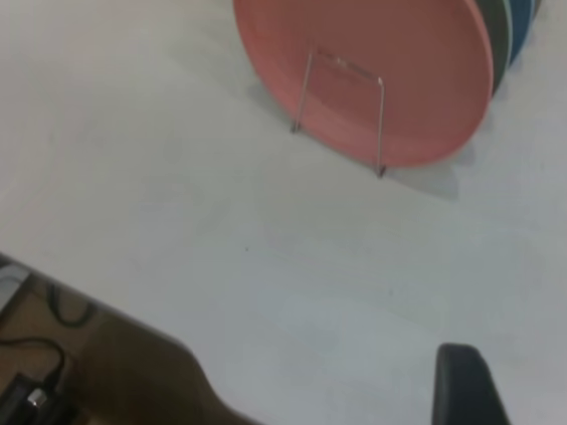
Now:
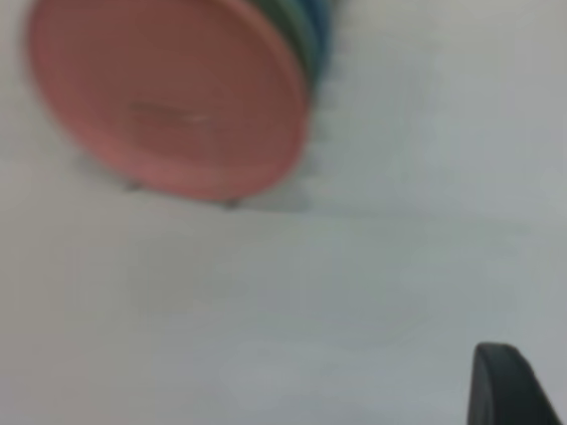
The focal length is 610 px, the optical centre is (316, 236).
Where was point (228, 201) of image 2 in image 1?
[379, 168]
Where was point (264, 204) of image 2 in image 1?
[413, 181]
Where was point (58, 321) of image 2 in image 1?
[199, 233]
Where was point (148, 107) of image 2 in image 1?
[334, 58]
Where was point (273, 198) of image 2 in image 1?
[423, 178]
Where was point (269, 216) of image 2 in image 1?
[414, 194]
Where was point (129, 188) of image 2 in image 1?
[291, 129]
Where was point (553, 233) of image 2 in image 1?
out of view
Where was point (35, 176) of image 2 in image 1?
[212, 95]
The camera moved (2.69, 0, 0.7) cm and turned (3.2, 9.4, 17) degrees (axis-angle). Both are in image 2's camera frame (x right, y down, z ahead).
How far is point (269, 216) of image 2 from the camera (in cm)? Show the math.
In image 1: (414, 194)
Lens distortion: small
Corrected for the turn = (414, 194) rotated by (-3.2, -9.4, -17) degrees = (303, 216)
Parallax in x = 303 - 269 = 34 px
Pixels from centre = 303 - 316 = -13 px
Depth = (focal length * move right - pixels from centre * move ahead) / parallax = (610 * 2.69 - (-13) * 0.7) / 34 = (1640.9 - (-9.1)) / 34 = 1650 / 34 = 48.5 cm
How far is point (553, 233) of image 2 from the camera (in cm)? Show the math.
In image 1: out of view, so can't triangulate
Depth ≈ 49.8 cm
